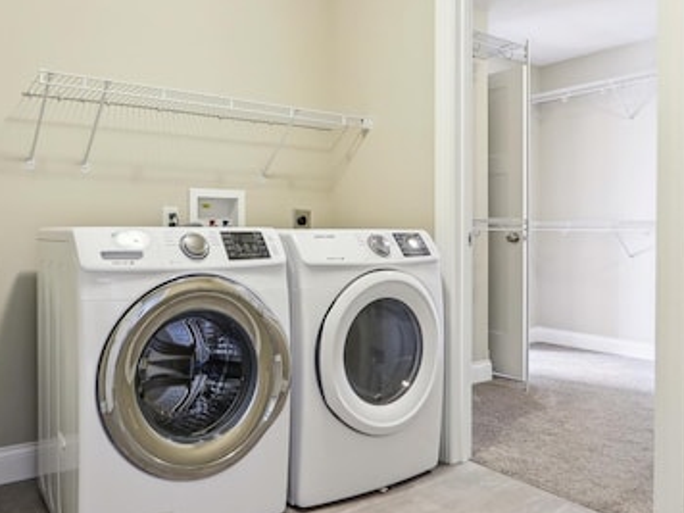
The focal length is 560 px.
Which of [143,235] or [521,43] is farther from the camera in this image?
[521,43]

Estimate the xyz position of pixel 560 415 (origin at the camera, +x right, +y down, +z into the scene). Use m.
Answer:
(1.05, 0.78, 3.02)

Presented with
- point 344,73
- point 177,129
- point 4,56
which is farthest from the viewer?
point 344,73

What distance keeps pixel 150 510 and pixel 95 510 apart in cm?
15

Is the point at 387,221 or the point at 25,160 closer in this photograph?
the point at 25,160

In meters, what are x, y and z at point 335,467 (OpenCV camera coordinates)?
(-0.04, 0.69, 1.91)

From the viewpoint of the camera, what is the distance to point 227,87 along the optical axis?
2460 millimetres

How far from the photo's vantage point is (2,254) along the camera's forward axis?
1.88 metres

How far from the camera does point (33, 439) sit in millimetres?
2000

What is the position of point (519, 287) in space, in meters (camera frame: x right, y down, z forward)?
(1.06, 0.18, 3.65)

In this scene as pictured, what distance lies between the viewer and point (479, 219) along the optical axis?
11.8ft

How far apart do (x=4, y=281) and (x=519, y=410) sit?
99.2 inches

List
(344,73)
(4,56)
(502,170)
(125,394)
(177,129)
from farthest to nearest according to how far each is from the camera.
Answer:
1. (502,170)
2. (344,73)
3. (177,129)
4. (4,56)
5. (125,394)

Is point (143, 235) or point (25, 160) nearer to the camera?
point (143, 235)

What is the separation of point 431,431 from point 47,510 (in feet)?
4.47

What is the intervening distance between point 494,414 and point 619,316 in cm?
206

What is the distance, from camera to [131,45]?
2145 millimetres

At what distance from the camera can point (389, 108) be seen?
2534 millimetres

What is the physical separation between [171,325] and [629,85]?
409 centimetres

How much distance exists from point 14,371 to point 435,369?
1548 millimetres

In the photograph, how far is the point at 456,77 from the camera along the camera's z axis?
2.26 m

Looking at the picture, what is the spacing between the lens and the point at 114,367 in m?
1.39

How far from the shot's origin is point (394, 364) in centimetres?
213
